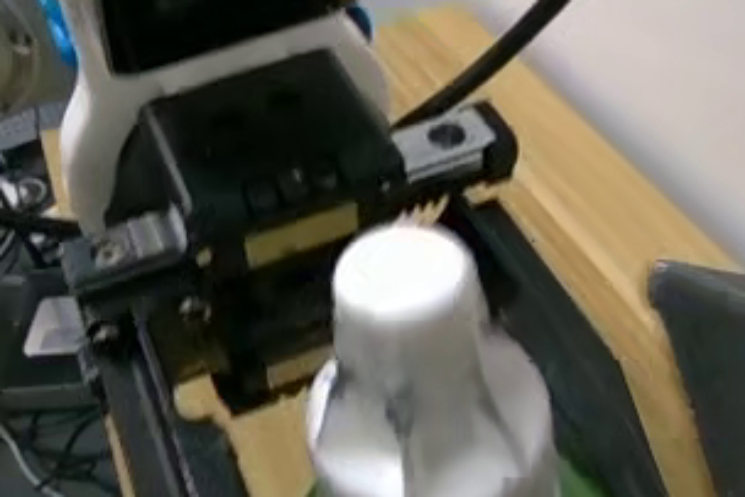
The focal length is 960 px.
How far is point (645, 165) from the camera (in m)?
0.50
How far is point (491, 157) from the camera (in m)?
0.16
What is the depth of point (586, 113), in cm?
54.0
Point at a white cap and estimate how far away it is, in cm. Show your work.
Position in the image: (430, 412)
Edge pixels: (310, 430), (546, 402)
Span in the image = √((546 - 310)² + (430 - 402)²) = 238 px
Actual span ≈ 2.5 cm
Distance = focal length × actual span / span in the image = 960 × 2.5 / 238 = 10.1 cm
